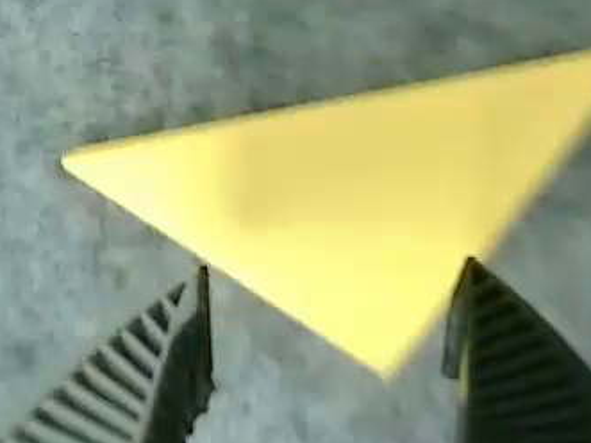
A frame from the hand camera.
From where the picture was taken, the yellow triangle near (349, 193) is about 14 centimeters away.
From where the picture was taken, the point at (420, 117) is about 14 centimeters away.
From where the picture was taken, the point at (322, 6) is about 14 centimeters away.
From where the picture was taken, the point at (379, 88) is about 14 centimeters away.
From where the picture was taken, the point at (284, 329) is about 16 centimeters away.
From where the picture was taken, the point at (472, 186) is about 14 centimeters away.
